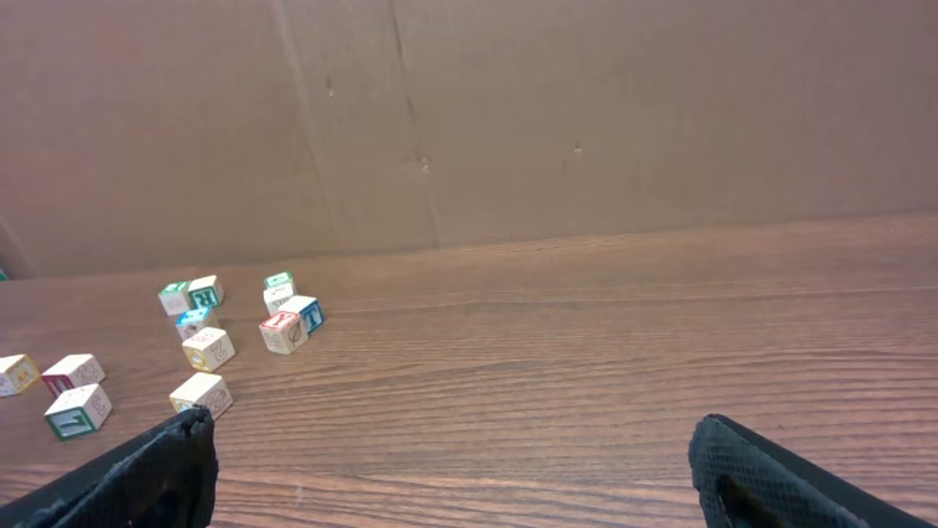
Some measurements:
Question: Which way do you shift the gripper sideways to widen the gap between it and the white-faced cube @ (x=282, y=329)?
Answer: Right.

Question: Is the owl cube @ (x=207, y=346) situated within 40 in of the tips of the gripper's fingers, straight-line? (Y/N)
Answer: Y.

